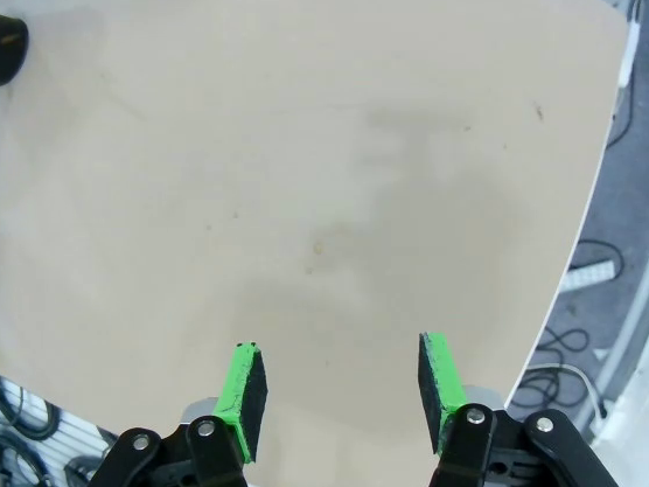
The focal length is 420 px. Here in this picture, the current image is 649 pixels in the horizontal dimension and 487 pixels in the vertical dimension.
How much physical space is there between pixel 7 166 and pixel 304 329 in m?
0.370

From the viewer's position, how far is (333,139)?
342 millimetres

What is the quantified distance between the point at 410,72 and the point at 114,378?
1.380 feet

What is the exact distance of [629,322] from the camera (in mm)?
1249

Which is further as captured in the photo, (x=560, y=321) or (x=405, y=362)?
(x=560, y=321)

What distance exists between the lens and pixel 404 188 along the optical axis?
1.134 ft

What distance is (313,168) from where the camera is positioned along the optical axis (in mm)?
348

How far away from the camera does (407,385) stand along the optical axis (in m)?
0.380

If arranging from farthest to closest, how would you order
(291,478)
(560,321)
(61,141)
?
(560,321), (291,478), (61,141)

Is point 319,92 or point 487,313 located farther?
point 487,313

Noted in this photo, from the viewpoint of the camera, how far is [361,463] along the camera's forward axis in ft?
1.319

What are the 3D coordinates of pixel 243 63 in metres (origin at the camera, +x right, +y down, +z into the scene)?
(-0.069, -0.153, 0.335)

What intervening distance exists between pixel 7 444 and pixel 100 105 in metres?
0.704

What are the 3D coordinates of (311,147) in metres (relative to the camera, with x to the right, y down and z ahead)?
(-0.011, -0.079, 0.345)

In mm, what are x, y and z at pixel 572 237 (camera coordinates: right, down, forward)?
(225, -8, 340)

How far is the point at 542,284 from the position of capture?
0.351 m

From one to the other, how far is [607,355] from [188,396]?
1501mm

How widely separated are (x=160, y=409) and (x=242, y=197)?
245 millimetres

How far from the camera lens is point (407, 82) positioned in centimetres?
32.8

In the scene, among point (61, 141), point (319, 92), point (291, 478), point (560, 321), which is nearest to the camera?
point (319, 92)

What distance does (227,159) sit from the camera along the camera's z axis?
35.2 centimetres

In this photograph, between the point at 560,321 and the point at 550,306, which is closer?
the point at 550,306

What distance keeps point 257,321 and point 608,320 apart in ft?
4.617
